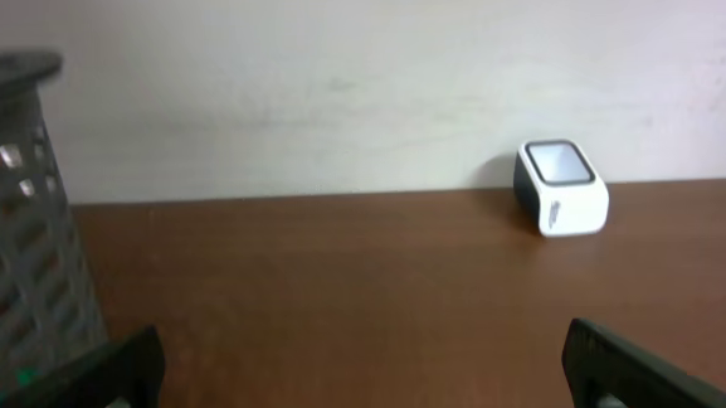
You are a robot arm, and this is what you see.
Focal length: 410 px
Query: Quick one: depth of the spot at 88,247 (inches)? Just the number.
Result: 22.2
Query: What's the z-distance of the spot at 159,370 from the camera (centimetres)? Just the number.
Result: 9.6
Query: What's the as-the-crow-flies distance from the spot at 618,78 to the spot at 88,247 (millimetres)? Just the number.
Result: 779
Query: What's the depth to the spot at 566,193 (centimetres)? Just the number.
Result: 50.7
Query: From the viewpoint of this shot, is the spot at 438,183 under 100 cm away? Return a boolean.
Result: True
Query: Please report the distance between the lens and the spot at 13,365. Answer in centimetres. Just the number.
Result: 22.9
